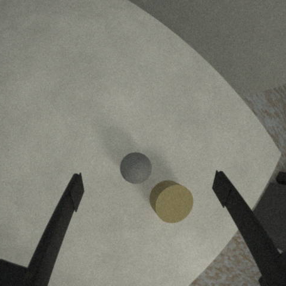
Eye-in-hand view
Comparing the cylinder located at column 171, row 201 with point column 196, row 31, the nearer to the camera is the cylinder located at column 171, row 201.
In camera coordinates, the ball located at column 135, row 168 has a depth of twenty centimetres.
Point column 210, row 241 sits twenty-seven centimetres from the camera.
